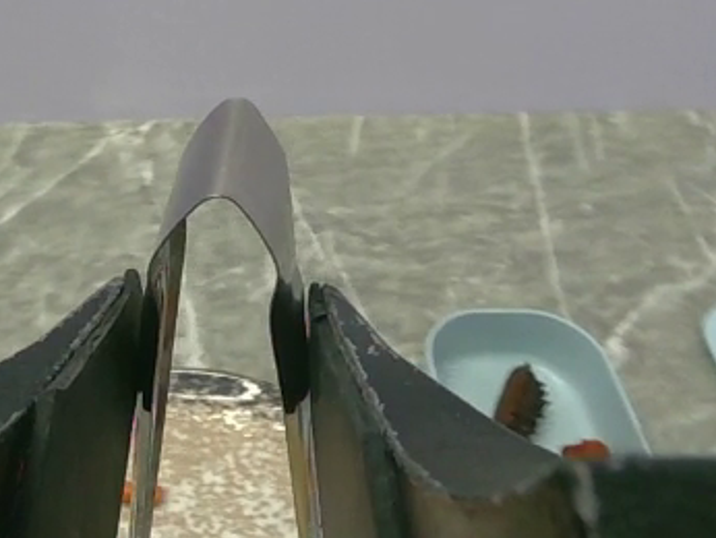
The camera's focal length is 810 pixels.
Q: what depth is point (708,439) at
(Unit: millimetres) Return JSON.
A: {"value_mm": 496}
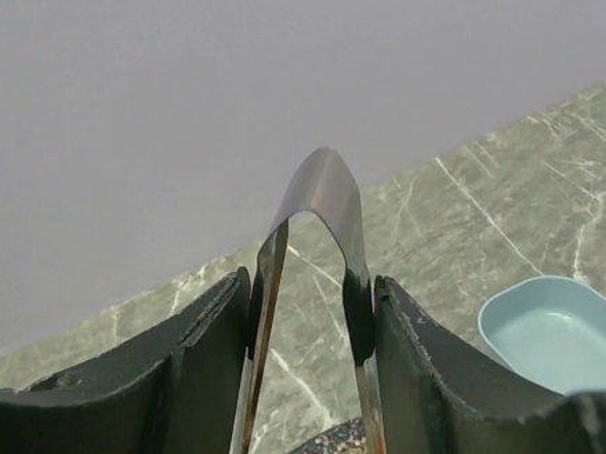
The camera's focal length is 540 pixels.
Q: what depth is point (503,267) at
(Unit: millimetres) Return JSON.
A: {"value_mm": 517}
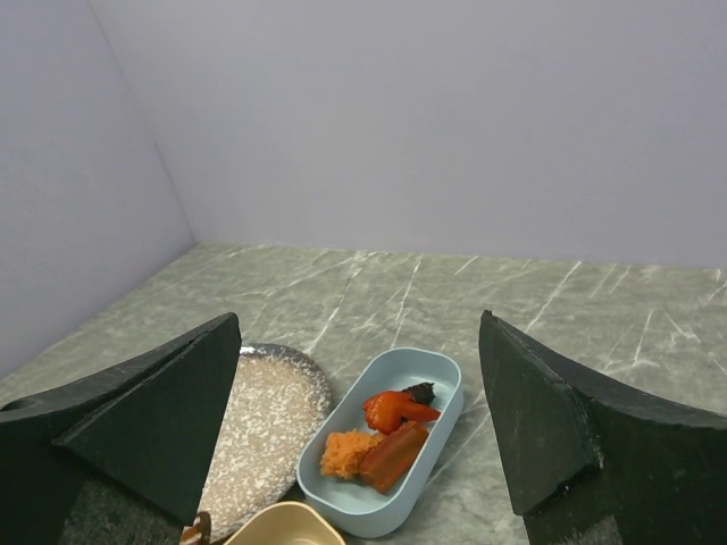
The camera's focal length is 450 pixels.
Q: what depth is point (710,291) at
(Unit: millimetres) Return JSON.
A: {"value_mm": 530}
